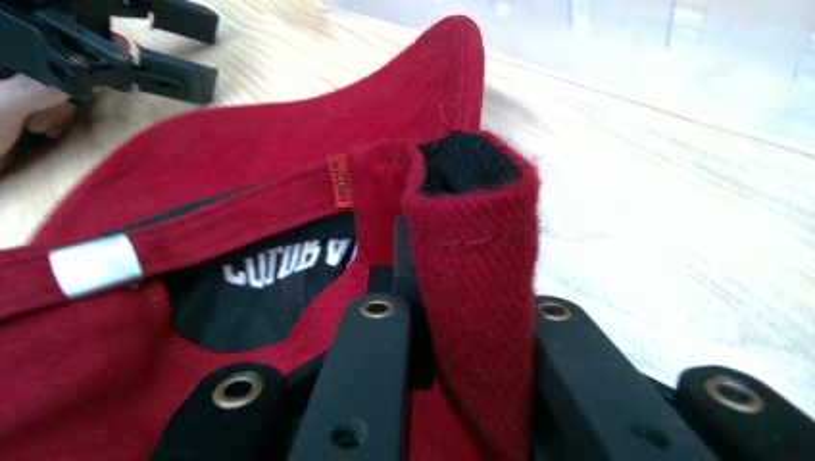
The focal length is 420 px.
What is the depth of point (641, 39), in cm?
15.6
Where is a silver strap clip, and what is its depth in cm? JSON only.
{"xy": [93, 266], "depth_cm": 14.9}
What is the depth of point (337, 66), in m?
0.251
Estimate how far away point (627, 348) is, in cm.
12.8
